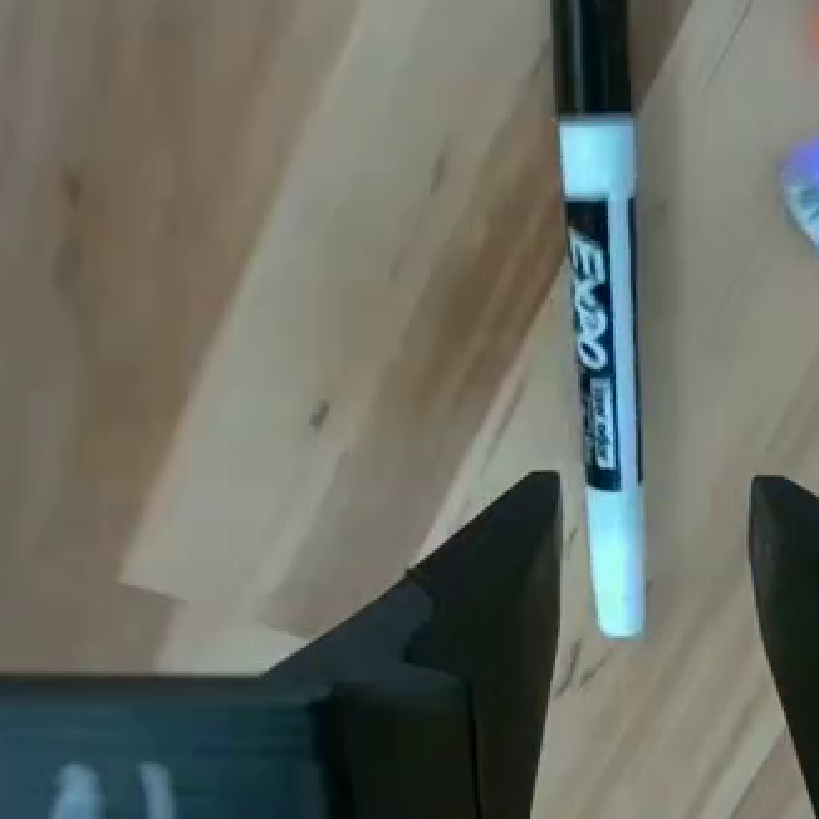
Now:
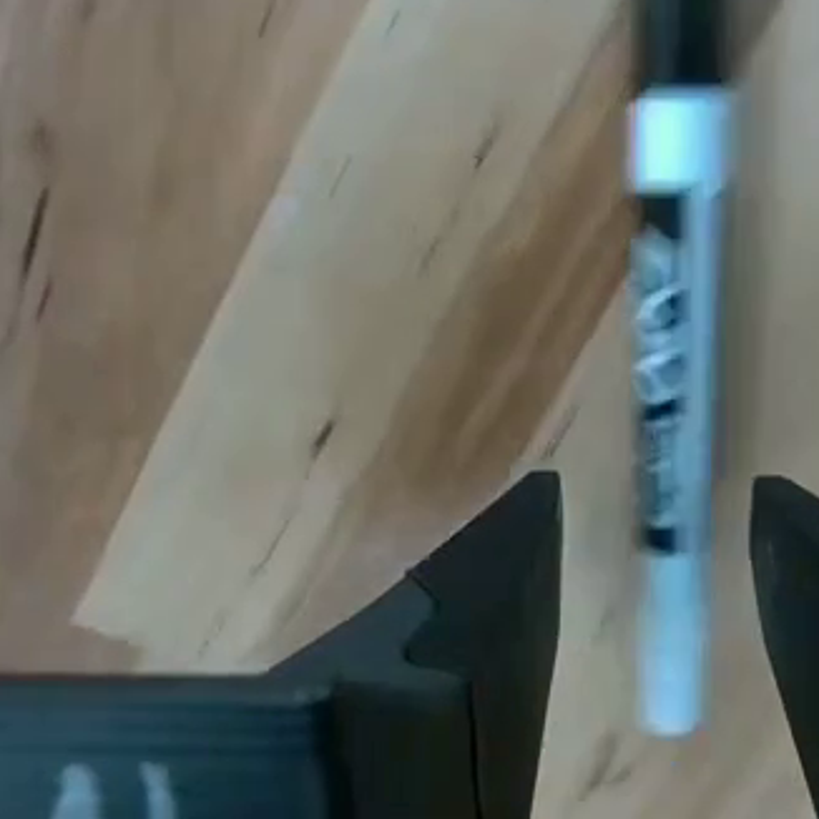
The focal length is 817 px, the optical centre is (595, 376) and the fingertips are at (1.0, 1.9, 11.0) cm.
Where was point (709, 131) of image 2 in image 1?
[619, 149]
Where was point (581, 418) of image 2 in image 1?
[535, 380]
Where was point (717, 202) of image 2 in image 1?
[631, 205]
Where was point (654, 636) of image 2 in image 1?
[606, 558]
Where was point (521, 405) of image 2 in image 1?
[485, 372]
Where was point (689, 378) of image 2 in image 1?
[617, 345]
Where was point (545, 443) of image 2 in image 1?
[507, 400]
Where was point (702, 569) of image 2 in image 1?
[640, 499]
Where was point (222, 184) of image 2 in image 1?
[224, 208]
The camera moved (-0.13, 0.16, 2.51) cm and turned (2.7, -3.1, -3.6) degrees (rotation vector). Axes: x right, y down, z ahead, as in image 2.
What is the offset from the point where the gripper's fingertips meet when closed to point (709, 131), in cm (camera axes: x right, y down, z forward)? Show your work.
Match in image 1: (619, 149)
Lens distortion: small
Corrected for the turn = (619, 149) rotated by (-2.7, 3.1, 3.6) degrees = (676, 193)
Shift in y = 193 - 131 = 62 px
Pixels from centre = 193 - 376 = -183 px
Depth = (focal length · move down - pixels from centre · move ahead) / shift = (817 · 0.16 - (-183) · 2.51) / 62 = (130.72 - (-459.33)) / 62 = 590.05 / 62 = 9.5 cm
Right of the camera = (x - centre x) · depth / focal length = (709 - 595) · 9.5 / 817 = 1.3 cm
Down from the camera = (y - centre y) · depth / focal length = (131 - 376) · 9.5 / 817 = -2.8 cm
From the fingertips = (right, down, depth) - fingertips = (1.3, -2.8, 9.5) - (1.0, 1.9, 11.0) = (0.3, -4.7, -1.5) cm
Between the fingers? no
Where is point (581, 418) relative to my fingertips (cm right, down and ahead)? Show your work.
Match in image 1: (535, 380)
Lens distortion: small
Corrected for the turn = (535, 380) rotated by (-2.7, 3.1, 3.6) degrees = (578, 416)
Shift in x = 578 - 581 = -3 px, too small to triangulate
Estimated depth ≈ 11.4 cm
Right of the camera = (x - centre x) · depth / focal length = (581 - 595) · 11.4 / 817 = -0.2 cm
Down from the camera = (y - centre y) · depth / focal length = (418 - 376) · 11.4 / 817 = 0.6 cm
From the fingertips = (right, down, depth) - fingertips = (-0.2, 0.6, 11.4) - (1.0, 1.9, 11.0) = (-1.2, -1.3, 0.4) cm
Between the fingers? maybe
